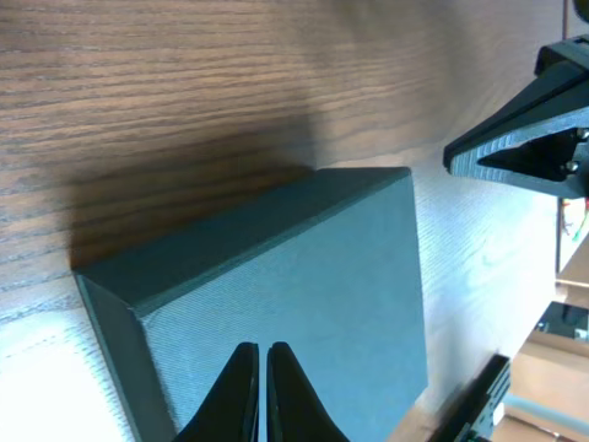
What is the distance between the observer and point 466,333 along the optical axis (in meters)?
0.605

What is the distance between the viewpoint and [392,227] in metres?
0.266

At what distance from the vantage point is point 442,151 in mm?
494

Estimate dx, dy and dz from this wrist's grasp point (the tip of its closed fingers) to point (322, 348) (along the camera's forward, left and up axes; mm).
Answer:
(129, -24, -37)

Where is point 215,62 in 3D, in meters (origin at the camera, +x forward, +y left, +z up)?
(0.255, 0.052, 0.103)

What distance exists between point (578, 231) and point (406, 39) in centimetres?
83.7

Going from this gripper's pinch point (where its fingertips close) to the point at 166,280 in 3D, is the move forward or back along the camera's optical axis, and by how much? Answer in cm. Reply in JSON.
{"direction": "forward", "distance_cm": 7.2}

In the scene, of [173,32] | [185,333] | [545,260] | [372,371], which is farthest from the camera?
[545,260]

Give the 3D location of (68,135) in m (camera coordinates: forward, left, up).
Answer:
(0.195, 0.117, 0.044)

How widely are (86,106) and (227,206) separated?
108 millimetres

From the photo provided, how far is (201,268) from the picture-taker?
0.568ft

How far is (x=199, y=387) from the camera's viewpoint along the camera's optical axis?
0.548 ft

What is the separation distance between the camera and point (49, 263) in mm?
193

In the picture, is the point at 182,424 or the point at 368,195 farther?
the point at 368,195

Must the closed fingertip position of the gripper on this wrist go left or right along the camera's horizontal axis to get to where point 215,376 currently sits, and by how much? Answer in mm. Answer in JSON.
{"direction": "left", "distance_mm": 26}

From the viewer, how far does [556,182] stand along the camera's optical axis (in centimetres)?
23.9

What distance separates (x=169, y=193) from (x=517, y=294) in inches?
28.60

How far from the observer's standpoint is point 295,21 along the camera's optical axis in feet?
0.992

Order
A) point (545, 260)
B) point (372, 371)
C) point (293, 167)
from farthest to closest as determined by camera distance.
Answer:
1. point (545, 260)
2. point (293, 167)
3. point (372, 371)

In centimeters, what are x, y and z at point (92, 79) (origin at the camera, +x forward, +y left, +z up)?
(20.1, 10.7, 7.5)

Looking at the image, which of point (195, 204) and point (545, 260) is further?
point (545, 260)

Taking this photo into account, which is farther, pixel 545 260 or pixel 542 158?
pixel 545 260

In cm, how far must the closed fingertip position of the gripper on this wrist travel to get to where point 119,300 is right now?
9.0

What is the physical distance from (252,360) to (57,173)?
0.546 feet

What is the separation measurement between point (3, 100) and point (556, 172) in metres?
0.295

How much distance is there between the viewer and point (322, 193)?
25.8 cm

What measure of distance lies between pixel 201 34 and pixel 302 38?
0.308 ft
